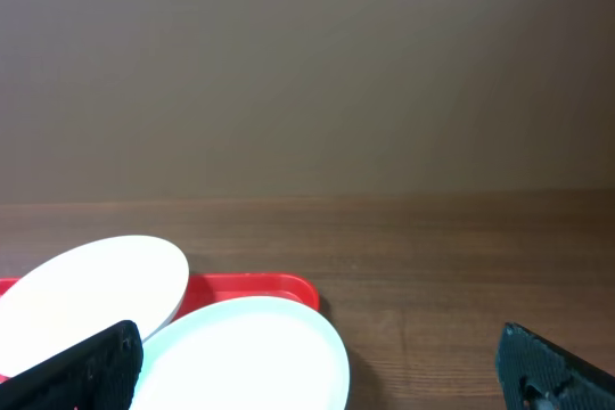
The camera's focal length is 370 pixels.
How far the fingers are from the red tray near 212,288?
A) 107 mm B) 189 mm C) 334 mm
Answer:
C) 334 mm
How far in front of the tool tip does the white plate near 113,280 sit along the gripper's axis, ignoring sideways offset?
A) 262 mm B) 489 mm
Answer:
A) 262 mm
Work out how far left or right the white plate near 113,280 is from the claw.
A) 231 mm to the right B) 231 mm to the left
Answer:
B) 231 mm to the left
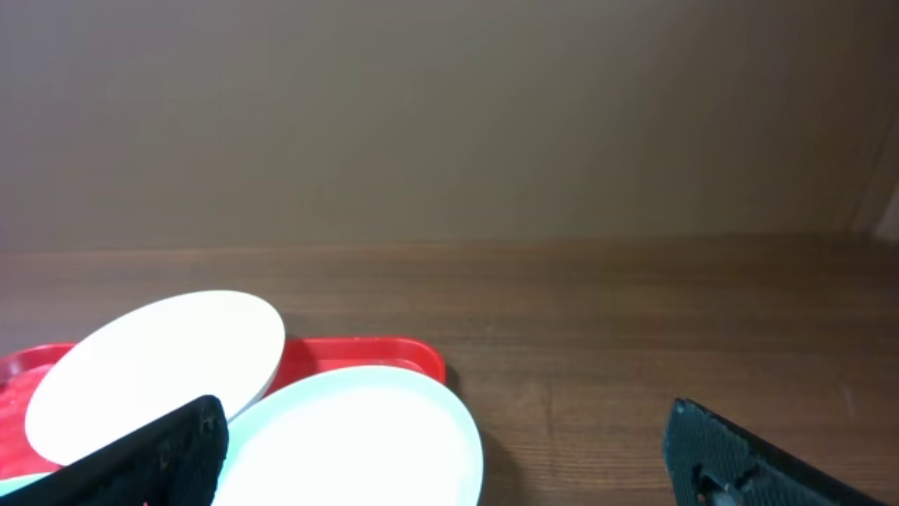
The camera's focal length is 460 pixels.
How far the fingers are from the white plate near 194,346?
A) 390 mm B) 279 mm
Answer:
A) 390 mm
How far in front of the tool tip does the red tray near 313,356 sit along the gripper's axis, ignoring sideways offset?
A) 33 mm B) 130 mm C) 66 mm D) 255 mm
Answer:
D) 255 mm
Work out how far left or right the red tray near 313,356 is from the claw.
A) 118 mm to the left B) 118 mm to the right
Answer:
A) 118 mm to the left
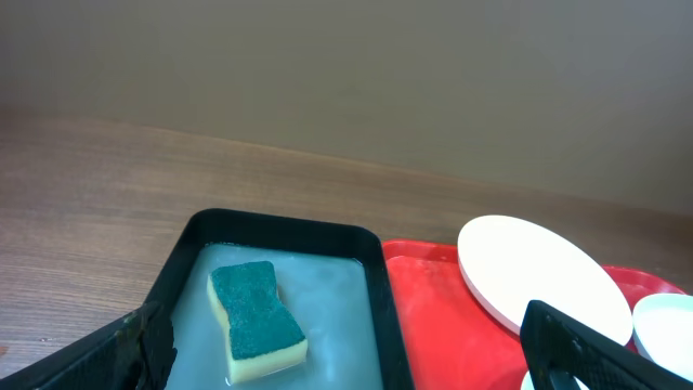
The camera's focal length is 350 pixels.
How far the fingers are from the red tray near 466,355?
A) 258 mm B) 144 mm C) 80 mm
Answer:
A) 258 mm
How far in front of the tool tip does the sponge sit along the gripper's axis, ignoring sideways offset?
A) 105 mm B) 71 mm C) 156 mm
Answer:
A) 105 mm
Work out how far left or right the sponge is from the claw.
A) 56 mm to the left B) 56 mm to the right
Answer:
A) 56 mm to the left
